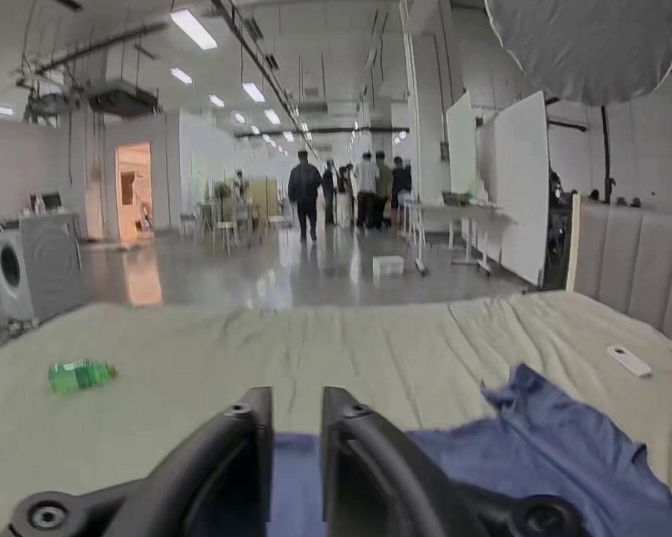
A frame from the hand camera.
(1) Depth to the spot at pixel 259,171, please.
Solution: Around 7.56 m.
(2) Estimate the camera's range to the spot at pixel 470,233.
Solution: Around 4.27 m.
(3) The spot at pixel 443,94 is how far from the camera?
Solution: Around 5.54 m.
